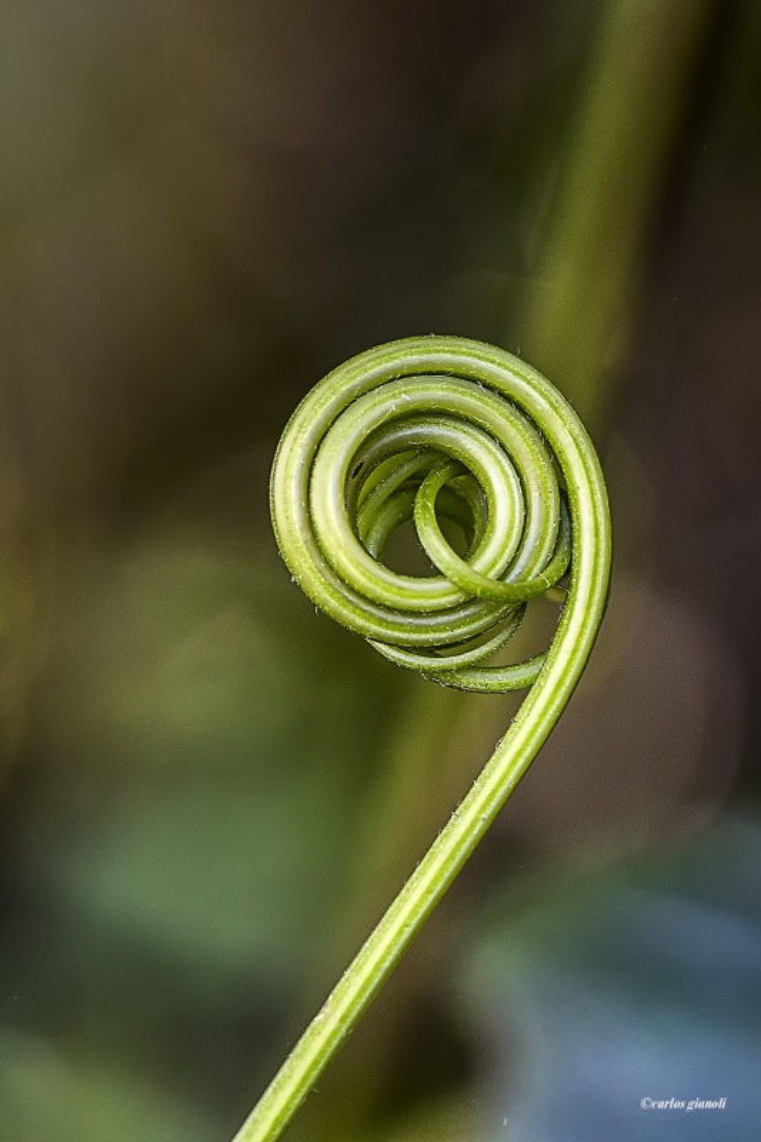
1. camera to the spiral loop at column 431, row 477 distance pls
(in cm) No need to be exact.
roughly 4 cm
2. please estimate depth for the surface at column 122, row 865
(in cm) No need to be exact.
roughly 6 cm
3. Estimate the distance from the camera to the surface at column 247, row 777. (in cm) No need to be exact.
roughly 6 cm
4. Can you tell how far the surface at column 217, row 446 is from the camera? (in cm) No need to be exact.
roughly 5 cm
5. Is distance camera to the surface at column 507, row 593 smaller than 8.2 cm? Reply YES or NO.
YES
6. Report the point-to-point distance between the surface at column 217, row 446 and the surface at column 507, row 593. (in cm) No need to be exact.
roughly 2 cm
